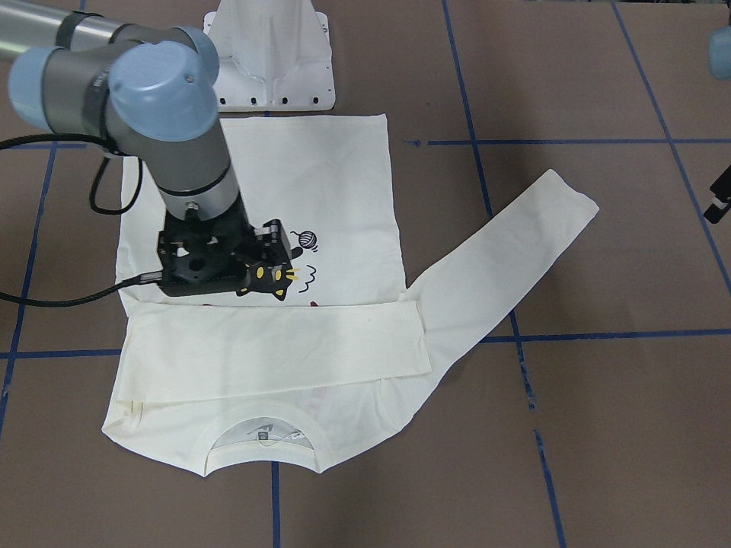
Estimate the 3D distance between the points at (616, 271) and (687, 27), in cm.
69.7
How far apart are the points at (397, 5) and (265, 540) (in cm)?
111.0
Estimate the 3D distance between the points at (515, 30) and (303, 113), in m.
0.535
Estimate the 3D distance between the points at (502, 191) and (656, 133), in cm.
37.7
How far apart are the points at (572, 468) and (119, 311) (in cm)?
73.6
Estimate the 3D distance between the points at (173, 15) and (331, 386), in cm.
85.9
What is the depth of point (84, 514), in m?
0.724
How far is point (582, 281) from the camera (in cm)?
91.3
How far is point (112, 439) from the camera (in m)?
0.757
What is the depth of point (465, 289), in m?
0.888
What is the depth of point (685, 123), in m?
1.073
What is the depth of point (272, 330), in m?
0.843
